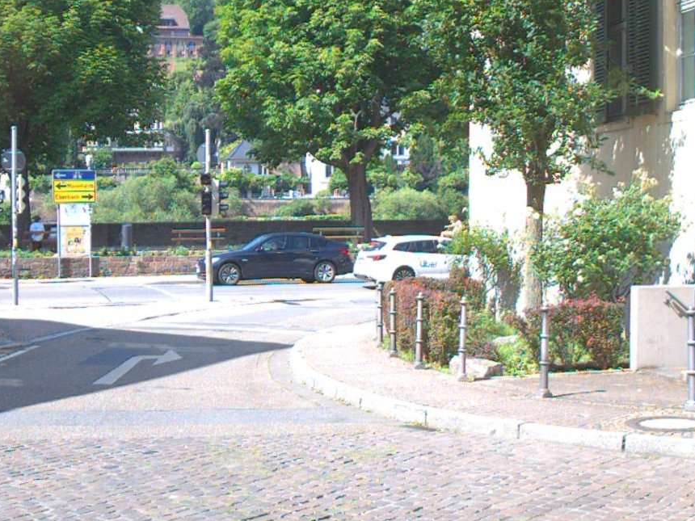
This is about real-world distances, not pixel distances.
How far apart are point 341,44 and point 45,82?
12.3 meters

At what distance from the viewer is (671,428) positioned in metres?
10.9

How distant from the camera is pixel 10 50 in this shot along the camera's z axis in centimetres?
4475

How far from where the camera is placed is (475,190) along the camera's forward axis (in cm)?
2438

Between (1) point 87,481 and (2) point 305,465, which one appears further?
(2) point 305,465

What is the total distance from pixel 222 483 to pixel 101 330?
1511 cm

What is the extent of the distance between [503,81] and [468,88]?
79cm

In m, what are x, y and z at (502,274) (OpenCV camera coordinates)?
(2.66, 0.24, 23.24)

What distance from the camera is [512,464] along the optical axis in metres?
9.82

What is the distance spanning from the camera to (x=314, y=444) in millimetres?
10539

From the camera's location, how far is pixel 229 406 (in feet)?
43.1

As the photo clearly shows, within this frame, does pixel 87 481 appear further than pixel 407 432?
No

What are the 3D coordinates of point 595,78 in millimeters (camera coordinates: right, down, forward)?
(3055, -2161, 16810)

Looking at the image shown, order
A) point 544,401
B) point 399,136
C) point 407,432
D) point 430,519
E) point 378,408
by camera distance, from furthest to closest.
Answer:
1. point 399,136
2. point 378,408
3. point 544,401
4. point 407,432
5. point 430,519

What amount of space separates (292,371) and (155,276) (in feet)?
85.2

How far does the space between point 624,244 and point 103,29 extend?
37.5 m

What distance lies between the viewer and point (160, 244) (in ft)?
168

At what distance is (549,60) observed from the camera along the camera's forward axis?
1683cm

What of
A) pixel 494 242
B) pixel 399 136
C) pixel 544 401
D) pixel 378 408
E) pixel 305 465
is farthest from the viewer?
pixel 399 136

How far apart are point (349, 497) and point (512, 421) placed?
3909 millimetres

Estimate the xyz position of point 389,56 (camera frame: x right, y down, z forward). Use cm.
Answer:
(165, -800, 5432)

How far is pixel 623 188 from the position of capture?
53.6 feet
